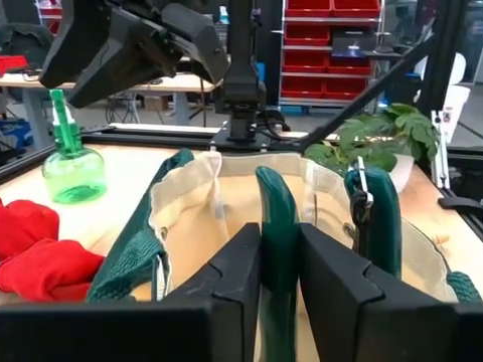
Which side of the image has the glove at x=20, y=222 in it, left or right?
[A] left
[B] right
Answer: [A] left
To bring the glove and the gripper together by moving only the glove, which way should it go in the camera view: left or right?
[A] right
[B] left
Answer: [A] right
